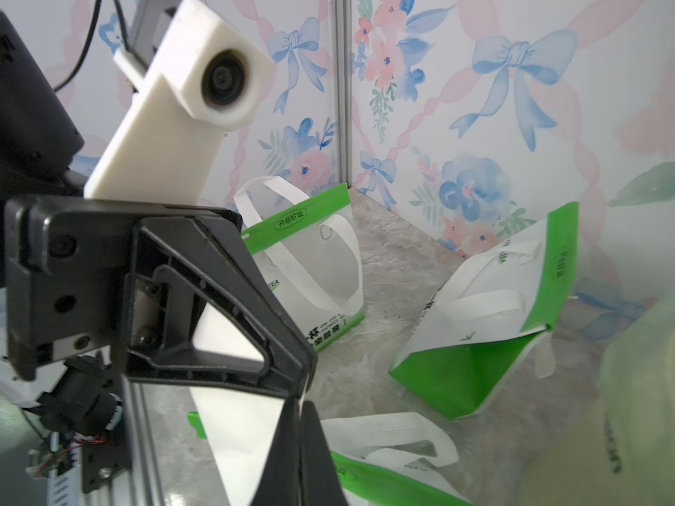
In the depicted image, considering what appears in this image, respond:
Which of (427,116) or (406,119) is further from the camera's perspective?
(406,119)

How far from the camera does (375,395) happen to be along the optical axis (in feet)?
1.580

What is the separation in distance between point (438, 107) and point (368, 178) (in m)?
0.299

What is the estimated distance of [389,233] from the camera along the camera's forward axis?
2.509ft

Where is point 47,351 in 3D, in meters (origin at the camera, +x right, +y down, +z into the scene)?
(-0.111, 0.035, 0.096)

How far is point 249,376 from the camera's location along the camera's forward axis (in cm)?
10.0

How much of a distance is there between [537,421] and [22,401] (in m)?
0.722

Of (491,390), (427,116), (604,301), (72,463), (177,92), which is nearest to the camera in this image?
(177,92)

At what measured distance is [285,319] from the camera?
0.101 meters

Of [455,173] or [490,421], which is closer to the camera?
[490,421]

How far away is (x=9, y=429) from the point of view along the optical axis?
43.4 centimetres

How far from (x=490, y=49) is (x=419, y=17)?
15.4 cm

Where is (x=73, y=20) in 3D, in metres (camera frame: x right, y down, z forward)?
(-0.412, -0.339, 0.398)

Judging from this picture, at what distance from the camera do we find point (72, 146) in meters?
0.139

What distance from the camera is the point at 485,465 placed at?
0.421 m

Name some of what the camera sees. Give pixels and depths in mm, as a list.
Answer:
- receipt [244, 420]: 109 mm

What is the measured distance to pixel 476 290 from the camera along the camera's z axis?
40.7cm

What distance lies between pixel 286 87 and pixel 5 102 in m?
0.646
